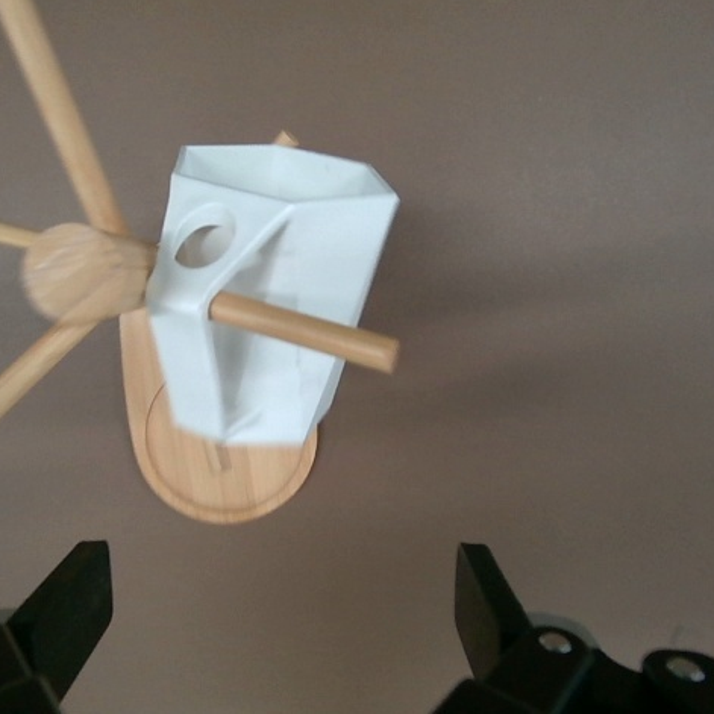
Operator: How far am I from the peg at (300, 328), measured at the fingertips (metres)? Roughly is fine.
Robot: 0.07 m in a straight line.
